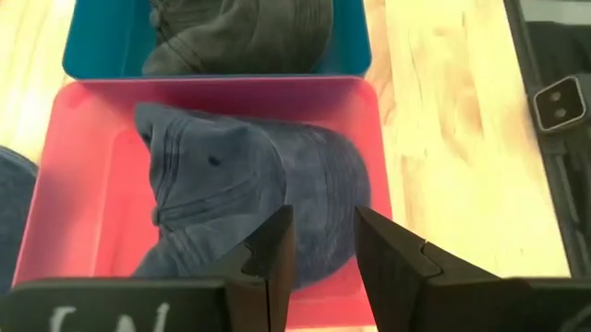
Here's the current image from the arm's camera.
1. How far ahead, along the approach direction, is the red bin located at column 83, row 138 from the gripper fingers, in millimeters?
Approximately 154 millimeters.
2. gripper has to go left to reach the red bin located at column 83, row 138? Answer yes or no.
Yes.
